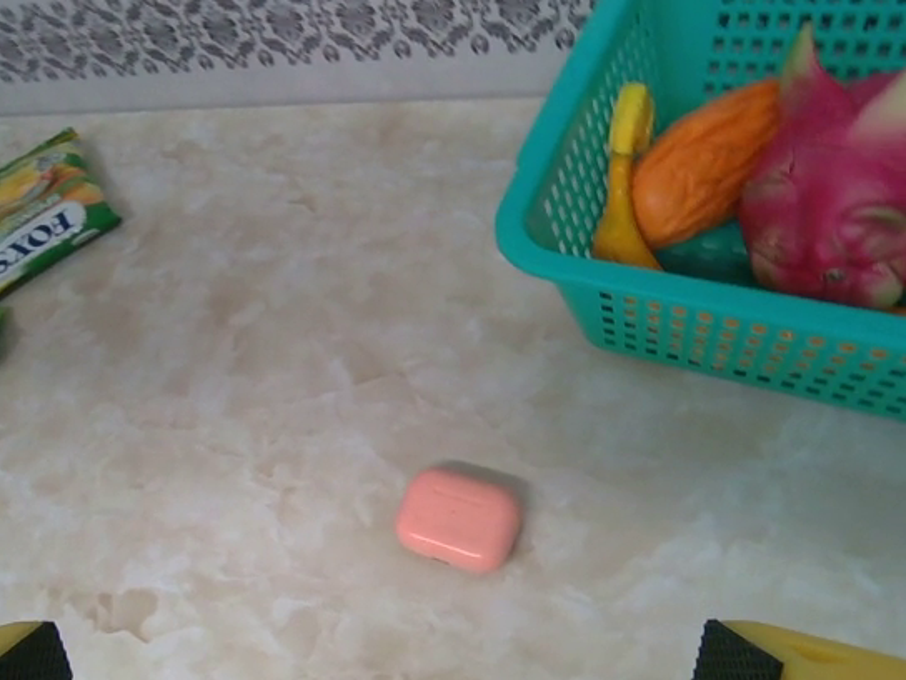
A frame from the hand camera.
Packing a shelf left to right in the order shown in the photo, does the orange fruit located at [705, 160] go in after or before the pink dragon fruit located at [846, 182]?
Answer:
Before.
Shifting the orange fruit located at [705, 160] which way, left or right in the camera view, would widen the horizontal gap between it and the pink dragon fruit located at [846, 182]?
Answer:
Left.
